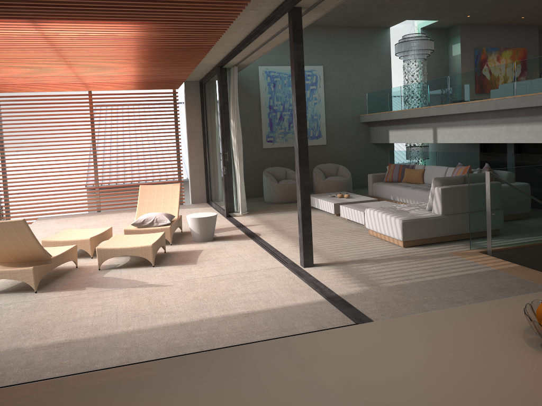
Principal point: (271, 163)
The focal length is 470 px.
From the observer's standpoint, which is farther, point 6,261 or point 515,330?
point 6,261

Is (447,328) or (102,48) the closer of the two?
(447,328)

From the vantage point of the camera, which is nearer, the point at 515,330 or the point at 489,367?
the point at 489,367

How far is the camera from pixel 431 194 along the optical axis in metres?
6.35

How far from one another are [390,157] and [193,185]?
210 inches

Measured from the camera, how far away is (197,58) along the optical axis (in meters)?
7.12

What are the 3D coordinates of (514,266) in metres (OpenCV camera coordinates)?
(2.60, 1.10, 5.01)

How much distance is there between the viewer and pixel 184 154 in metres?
15.6

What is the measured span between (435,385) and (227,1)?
148 inches

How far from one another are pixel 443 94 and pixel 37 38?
7.41 m

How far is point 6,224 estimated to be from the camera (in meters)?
4.85

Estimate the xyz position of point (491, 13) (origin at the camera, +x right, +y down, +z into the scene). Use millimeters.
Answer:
(5498, -3753, 11664)

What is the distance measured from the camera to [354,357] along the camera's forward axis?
1.30m

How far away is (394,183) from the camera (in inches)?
393

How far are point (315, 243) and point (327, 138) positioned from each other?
6114mm

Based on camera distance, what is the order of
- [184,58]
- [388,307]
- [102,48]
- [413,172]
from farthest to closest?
1. [413,172]
2. [184,58]
3. [102,48]
4. [388,307]

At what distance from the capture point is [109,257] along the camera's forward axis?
5766 mm

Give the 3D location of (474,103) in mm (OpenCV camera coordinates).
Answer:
(3622, -1068, 8325)

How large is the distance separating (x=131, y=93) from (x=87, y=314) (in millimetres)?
7451

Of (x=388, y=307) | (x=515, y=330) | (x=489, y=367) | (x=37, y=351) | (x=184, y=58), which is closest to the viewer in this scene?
(x=489, y=367)

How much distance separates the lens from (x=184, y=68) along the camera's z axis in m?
8.06

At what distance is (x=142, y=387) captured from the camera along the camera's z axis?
1206 millimetres

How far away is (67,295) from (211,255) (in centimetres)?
191
